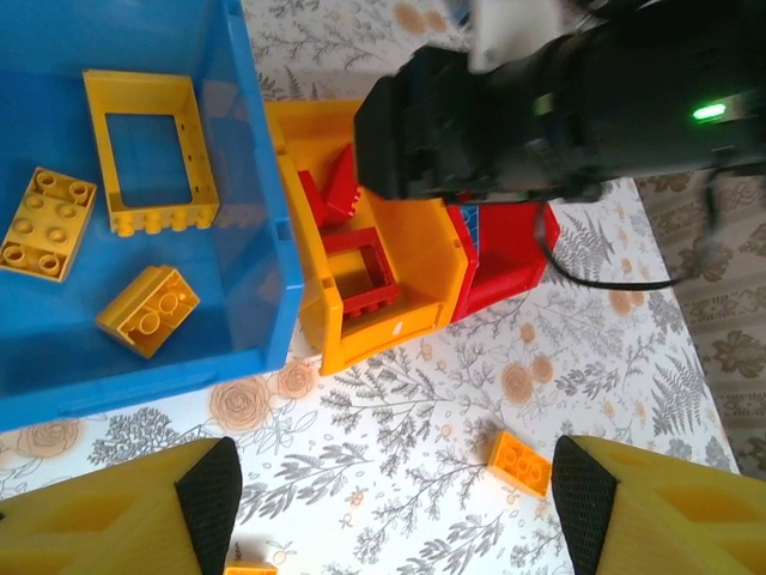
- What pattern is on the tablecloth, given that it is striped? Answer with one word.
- Floral
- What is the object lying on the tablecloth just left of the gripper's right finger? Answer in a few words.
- An orange toy brick
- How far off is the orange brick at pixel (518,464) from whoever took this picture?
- 397 millimetres
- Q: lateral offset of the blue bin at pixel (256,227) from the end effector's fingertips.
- 74 millimetres to the left
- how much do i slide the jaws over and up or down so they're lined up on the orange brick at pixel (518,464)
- 110 millimetres to the right; 237 millimetres down
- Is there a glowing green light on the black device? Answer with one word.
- Yes
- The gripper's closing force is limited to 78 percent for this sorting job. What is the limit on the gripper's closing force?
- The gripper's closing force is limited to 78 percent.
